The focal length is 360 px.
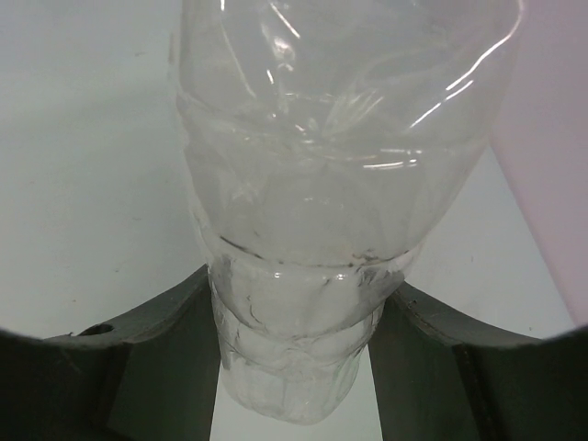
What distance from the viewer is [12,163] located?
0.25 meters

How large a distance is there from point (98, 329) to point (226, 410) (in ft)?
0.82

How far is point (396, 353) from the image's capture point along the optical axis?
9.4 centimetres

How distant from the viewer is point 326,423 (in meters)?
0.34

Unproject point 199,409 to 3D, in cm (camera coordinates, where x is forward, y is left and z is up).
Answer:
(10.1, 2.8, -5.3)

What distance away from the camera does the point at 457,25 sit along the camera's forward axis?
1.643ft

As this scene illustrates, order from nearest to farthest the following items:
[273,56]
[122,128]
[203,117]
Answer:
1. [122,128]
2. [203,117]
3. [273,56]

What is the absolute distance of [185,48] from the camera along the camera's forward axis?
0.32m

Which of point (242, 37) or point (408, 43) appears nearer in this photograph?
point (242, 37)

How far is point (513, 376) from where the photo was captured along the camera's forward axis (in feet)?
0.16

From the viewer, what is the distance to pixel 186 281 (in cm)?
11.3

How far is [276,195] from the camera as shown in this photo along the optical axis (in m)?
0.32

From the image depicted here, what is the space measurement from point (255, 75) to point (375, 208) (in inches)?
7.01

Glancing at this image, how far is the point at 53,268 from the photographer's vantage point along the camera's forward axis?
0.815 feet

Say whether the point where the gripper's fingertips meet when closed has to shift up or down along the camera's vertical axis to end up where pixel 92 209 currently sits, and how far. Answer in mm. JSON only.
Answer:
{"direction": "up", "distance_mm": 27}

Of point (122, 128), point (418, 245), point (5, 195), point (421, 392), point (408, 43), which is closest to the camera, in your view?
point (421, 392)

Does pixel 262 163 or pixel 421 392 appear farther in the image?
pixel 262 163

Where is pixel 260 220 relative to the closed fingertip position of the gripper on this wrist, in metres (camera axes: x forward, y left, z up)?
(0.157, 0.031, 0.019)

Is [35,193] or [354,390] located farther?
[354,390]

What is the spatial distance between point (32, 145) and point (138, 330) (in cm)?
25.2

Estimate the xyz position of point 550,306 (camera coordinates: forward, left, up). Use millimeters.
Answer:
(587, -418, -138)

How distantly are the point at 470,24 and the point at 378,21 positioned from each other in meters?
0.16

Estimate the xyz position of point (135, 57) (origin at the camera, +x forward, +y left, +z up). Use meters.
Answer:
(0.306, 0.140, 0.142)

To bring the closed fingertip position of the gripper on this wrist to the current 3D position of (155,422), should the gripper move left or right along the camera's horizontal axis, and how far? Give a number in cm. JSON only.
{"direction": "left", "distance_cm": 2.9}

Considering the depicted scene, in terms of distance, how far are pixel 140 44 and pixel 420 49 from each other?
1.130 feet

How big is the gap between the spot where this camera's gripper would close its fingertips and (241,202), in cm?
16.6

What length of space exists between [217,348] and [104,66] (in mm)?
273
